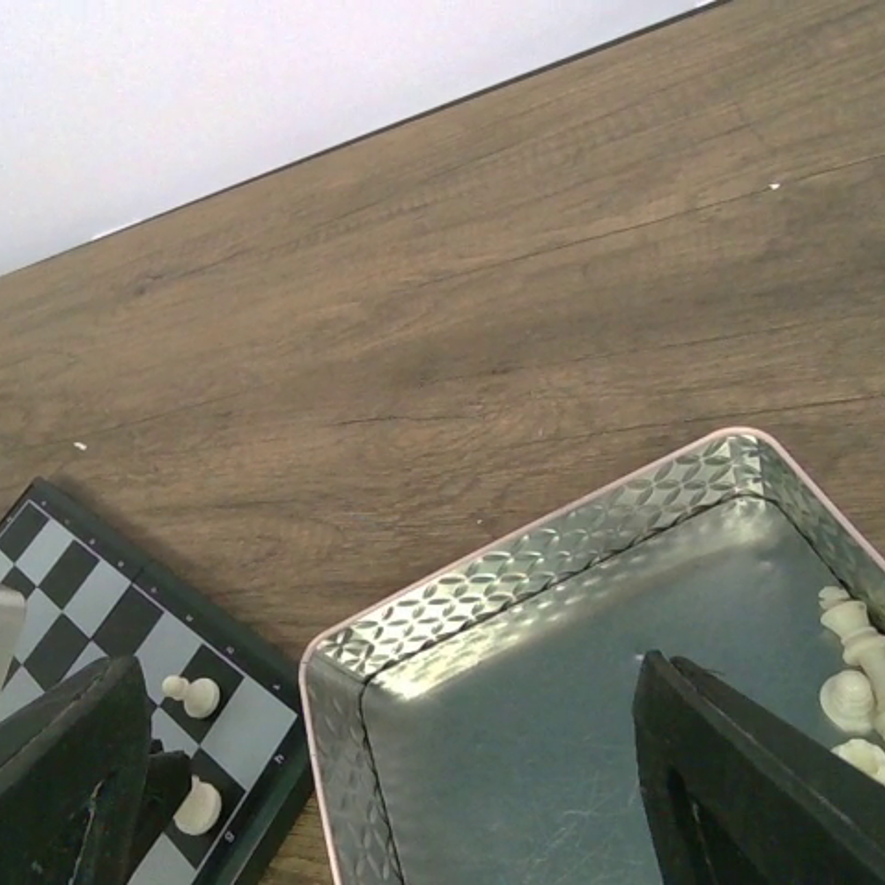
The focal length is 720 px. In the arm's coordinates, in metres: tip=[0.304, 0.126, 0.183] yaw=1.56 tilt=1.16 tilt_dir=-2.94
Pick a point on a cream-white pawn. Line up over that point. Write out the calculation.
Cream-white pawn: at (200, 696)
Where the gripper would land: (638, 871)
Error right in the picture ~ -0.155 m
Error up in the picture ~ 0.067 m
Picture right, in the arm's axes = (cos(yaw), sin(yaw)) = (cos(1.56), sin(1.56)) = (0.011, 1.000)
Picture up, in the arm's axes = (-sin(yaw), cos(yaw)) = (-1.000, 0.011)
Move = error right * picture right + error up * picture up = -0.155 * (0.011, 1.000) + 0.067 * (-1.000, 0.011) = (-0.069, -0.154) m
Goal = tip + move = (0.304, 0.126) + (-0.069, -0.154) = (0.235, -0.028) m
Distance to move = sqrt((-0.069)**2 + (-0.154)**2) = 0.169 m
Lined up before the move (within 0.02 m)? 0.169 >= 0.02, so no
